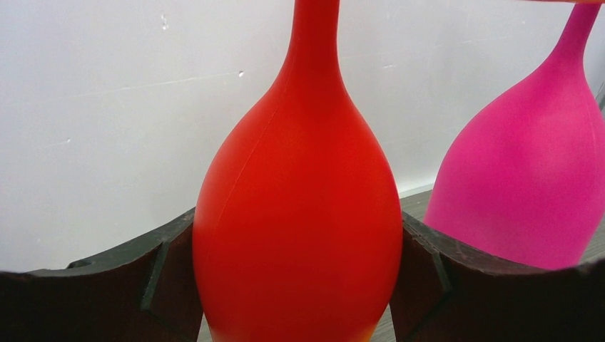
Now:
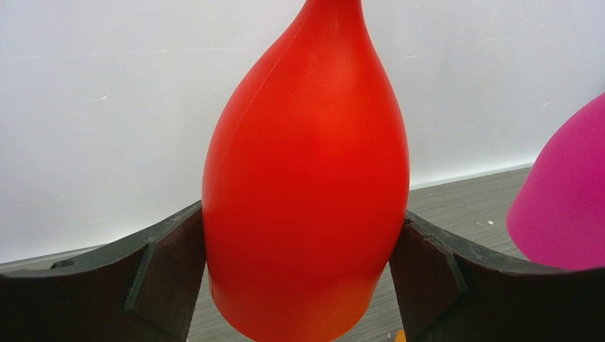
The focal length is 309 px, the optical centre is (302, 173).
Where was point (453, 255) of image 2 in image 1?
on the gripper
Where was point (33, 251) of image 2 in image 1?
hidden
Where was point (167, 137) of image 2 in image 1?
[139, 171]
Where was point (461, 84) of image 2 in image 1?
[444, 88]
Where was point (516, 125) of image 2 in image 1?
hidden
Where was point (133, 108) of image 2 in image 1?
[100, 147]
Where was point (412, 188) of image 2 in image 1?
[401, 197]
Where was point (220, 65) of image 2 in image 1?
[185, 96]
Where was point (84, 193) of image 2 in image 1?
[61, 234]
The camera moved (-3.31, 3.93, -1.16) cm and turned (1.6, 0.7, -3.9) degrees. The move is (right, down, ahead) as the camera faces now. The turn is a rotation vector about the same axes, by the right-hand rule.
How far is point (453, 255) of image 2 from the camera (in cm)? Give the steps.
In image 1: it moves with the camera, so can't triangulate
Estimated depth ~ 8.2 cm
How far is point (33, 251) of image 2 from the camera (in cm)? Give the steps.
In image 1: hidden, so can't triangulate
Estimated depth ~ 39.0 cm
